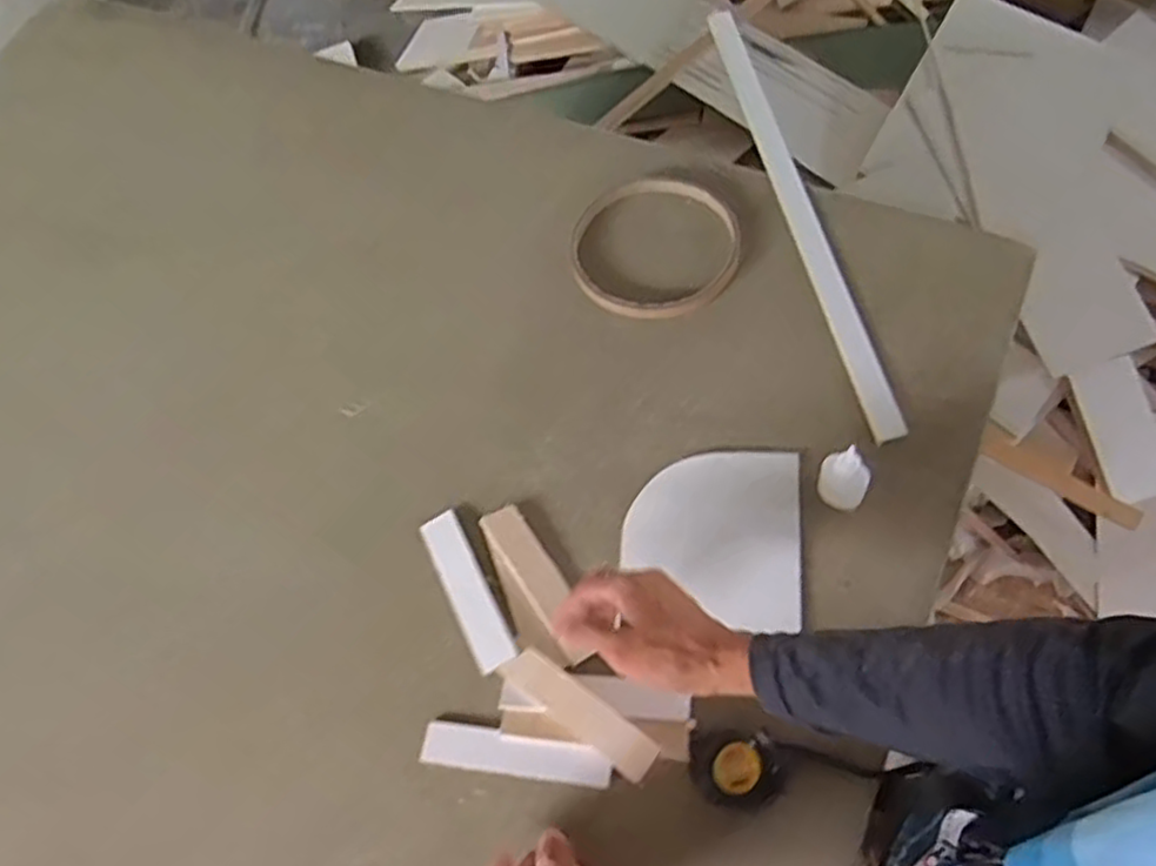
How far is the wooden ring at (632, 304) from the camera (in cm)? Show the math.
Endpoints: (570, 247), (743, 247)
Actual size: about 17.2 cm
Apparent size = 743 - 570 = 173 px
Focal length: about 820 px
Depth = focal length * actual size / apparent size = 820 * 17.2 / 173 = 81.5 cm
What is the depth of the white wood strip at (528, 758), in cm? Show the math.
Endpoints: (423, 739), (612, 767)
Actual size: about 14.9 cm
Apparent size = sqrt((612 - 423)^2 + (767 - 739)^2) = 191 px
Depth = focal length * actual size / apparent size = 820 * 14.9 / 191 = 64.0 cm
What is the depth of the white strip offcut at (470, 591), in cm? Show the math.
Endpoints: (441, 512), (502, 666)
Actual size: about 13.9 cm
Apparent size = sqrt((502 - 441)^2 + (666 - 512)^2) = 166 px
Depth = focal length * actual size / apparent size = 820 * 13.9 / 166 = 68.7 cm
